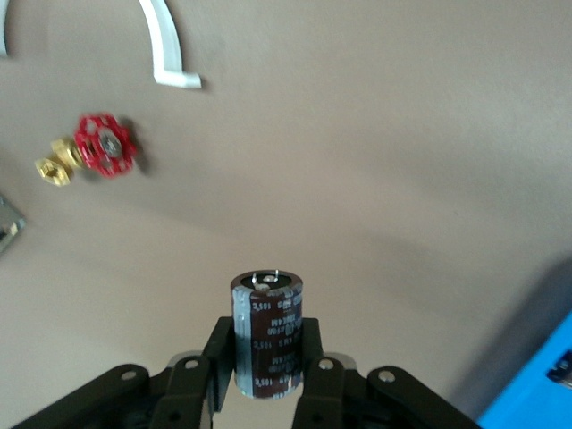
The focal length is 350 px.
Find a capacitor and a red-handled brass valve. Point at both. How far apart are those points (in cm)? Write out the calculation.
Capacitor: pixel (266, 335), depth ≈ 13.4 cm
Red-handled brass valve: pixel (89, 155), depth ≈ 25.7 cm
Gap in the image plane ≈ 16.8 cm
Depth gap = 25.7 − 13.4 = 12.3 cm
Straight-line distance = √(gap in the image plane² + depth gap²) = √(16.8² + 12.3²) = 20.8 cm
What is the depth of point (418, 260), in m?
0.295
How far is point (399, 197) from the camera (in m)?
0.279
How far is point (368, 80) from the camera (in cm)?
25.4
